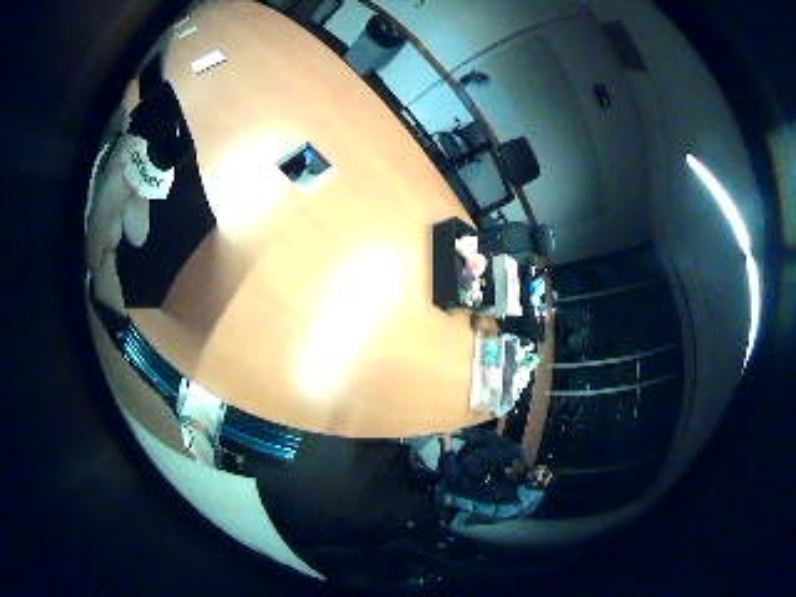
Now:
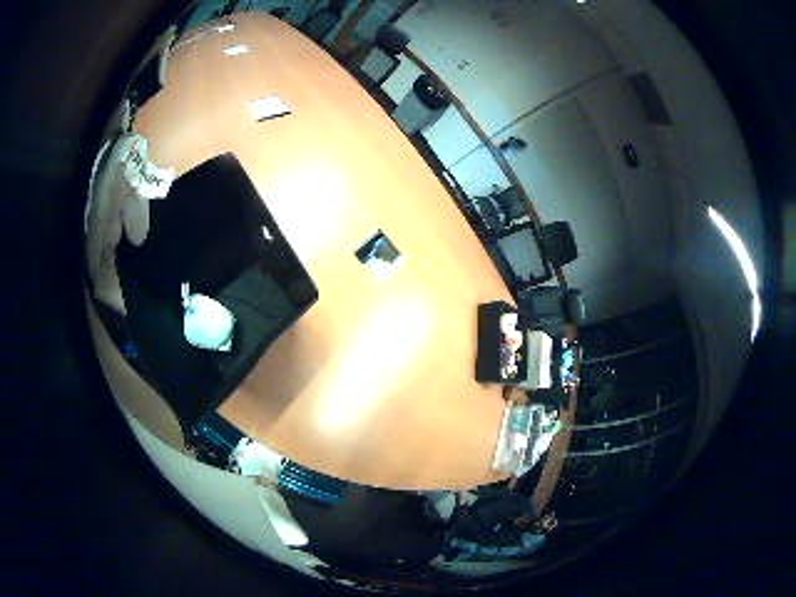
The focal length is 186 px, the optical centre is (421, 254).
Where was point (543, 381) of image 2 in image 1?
[513, 307]
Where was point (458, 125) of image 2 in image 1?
[416, 62]
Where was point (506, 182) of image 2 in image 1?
[468, 117]
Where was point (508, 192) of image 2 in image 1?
[471, 127]
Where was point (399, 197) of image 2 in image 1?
[333, 115]
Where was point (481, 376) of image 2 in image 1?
[439, 299]
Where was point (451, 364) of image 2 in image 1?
[402, 285]
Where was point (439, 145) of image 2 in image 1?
[396, 85]
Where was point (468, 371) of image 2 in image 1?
[425, 295]
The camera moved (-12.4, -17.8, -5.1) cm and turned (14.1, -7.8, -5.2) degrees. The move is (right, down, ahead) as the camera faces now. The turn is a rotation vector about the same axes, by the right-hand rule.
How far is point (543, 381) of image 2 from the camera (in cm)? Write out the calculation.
Same point in image 1: (513, 307)
Lens distortion: too large to triangulate
Depth ≈ 78.1 cm
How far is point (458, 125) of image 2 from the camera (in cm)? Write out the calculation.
Same point in image 1: (416, 62)
Lens distortion: too large to triangulate
Depth ≈ 223.1 cm
